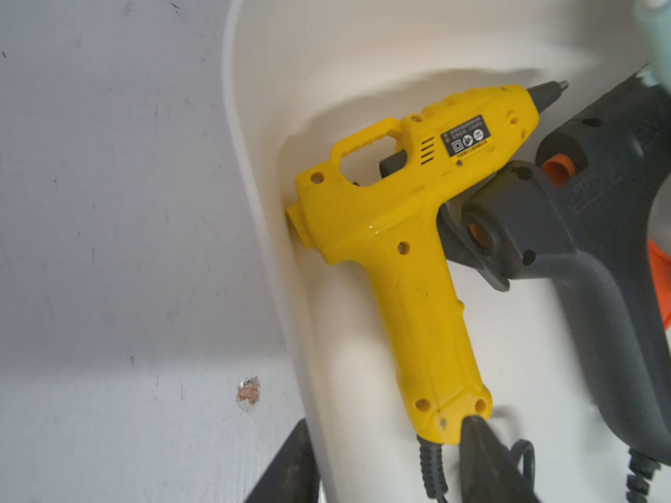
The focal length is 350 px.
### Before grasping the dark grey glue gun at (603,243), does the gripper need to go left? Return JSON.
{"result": false}

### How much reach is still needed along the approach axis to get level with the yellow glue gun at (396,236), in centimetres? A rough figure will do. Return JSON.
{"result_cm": 4}

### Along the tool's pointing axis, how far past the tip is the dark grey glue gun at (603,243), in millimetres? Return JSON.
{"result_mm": 50}

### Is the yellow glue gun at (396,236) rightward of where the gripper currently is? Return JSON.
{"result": true}

